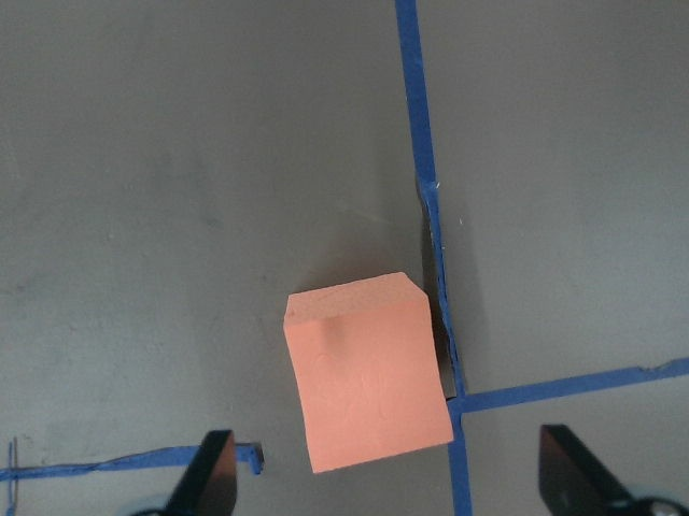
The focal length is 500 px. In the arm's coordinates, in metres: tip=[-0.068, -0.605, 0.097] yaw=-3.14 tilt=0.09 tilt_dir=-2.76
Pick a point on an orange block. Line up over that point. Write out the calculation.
Orange block: pixel (360, 338)
Spot straight below the gripper: (369, 399)
Error right in the picture ≈ -0.004 m
Error up in the picture ≈ 0.025 m
Picture right, in the arm's axes = (cos(yaw), sin(yaw)) = (cos(-3.14), sin(-3.14)) = (-1.000, -0.002)
Picture up, in the arm's axes = (-sin(yaw), cos(yaw)) = (0.002, -1.000)
Move = error right × picture right + error up × picture up = -0.004 × (-1.000, -0.002) + 0.025 × (0.002, -1.000) = (0.004, -0.025) m
Goal = tip + move = (-0.068, -0.605) + (0.004, -0.025) = (-0.064, -0.630) m
Length of the move = √(0.004² + (-0.025)²) = 0.025 m
Already lined up (within 0.02 m)? 0.025 ≥ 0.02, so no
